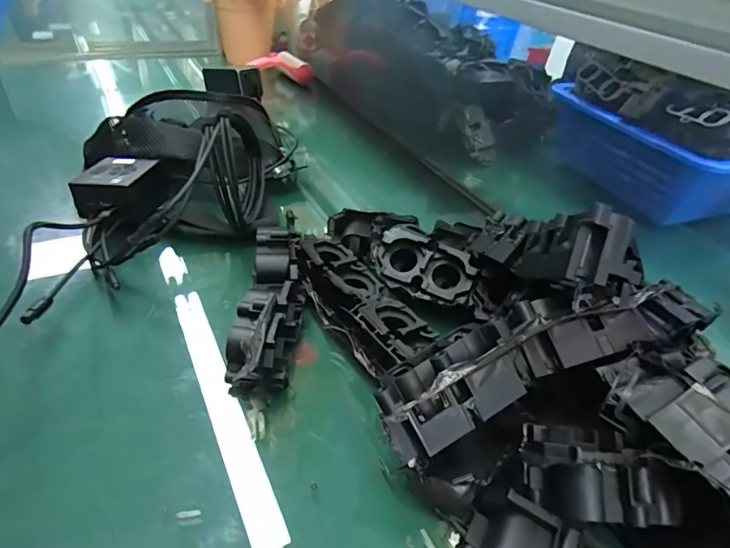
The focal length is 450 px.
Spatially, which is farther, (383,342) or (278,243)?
(278,243)

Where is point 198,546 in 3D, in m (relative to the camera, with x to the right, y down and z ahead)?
(-0.104, 0.170, 0.284)

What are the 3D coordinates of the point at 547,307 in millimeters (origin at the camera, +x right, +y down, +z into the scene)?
(128, 23, 321)

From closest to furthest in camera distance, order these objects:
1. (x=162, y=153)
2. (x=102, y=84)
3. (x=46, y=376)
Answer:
1. (x=46, y=376)
2. (x=162, y=153)
3. (x=102, y=84)

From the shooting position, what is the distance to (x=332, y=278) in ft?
1.348

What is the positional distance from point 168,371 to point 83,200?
9.59 inches

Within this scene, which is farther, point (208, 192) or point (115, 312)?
point (208, 192)

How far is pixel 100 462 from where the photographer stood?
1.045ft

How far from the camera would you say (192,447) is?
33.4 centimetres

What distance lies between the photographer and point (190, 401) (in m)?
0.363

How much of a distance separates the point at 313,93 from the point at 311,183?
0.332 meters

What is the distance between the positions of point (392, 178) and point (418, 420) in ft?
3.451

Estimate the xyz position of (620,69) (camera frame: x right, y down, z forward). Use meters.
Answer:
(0.362, -0.289, 0.646)

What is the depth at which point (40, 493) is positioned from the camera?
0.977 ft

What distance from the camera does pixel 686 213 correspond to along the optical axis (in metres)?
0.638

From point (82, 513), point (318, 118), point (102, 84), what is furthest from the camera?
point (102, 84)

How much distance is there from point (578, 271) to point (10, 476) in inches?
15.80

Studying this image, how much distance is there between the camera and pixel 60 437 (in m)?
0.329

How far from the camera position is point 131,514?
29.6cm

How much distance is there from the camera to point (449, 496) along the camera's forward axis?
306 mm

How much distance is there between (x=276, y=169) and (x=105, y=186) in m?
0.238
